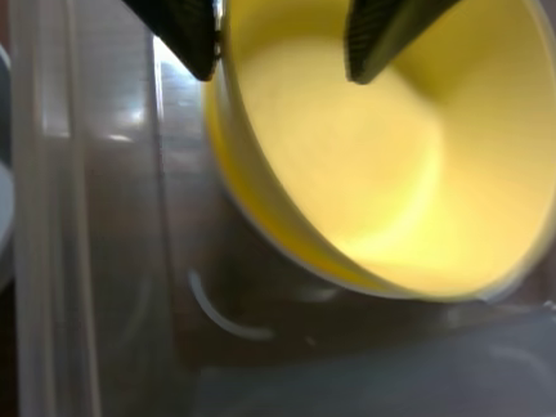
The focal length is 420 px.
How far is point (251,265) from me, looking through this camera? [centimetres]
16.2
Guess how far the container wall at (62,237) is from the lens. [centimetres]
15.4
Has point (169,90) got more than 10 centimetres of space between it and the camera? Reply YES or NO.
YES
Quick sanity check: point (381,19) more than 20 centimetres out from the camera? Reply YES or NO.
NO
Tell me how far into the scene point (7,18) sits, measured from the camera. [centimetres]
16.7
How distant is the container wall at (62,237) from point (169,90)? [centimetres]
7.0
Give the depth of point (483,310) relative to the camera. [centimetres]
17.4
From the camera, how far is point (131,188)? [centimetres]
16.2
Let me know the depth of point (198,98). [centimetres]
17.2
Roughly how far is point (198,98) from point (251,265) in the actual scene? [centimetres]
7.2
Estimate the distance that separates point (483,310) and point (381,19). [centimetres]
14.1
